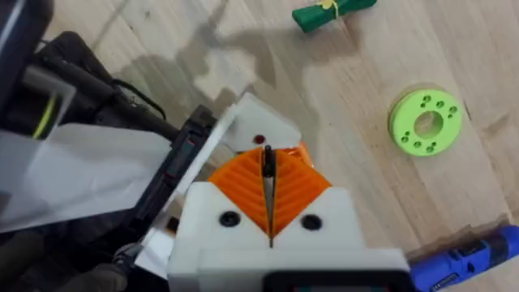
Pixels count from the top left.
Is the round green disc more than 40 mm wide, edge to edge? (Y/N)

Y.

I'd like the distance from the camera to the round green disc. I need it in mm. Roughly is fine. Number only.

396

